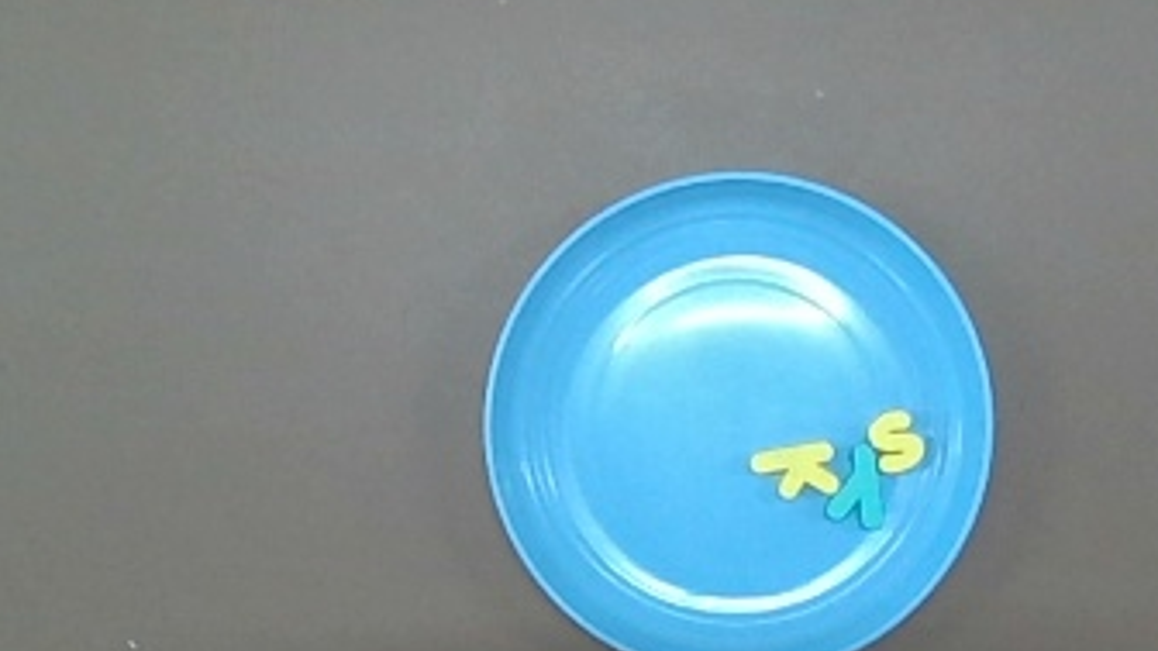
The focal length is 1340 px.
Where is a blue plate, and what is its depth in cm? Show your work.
Position in the image: (659, 535)
Edge pixels: (484, 427), (994, 427)
Span in pixels = 994 - 484 = 510 px
Real span ≈ 19.9 cm
Depth = focal length · real span / span in pixels = 1340 · 19.9 / 510 = 52.3 cm
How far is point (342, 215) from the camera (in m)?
0.539
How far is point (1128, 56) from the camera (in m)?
0.536
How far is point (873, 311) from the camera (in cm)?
53.3
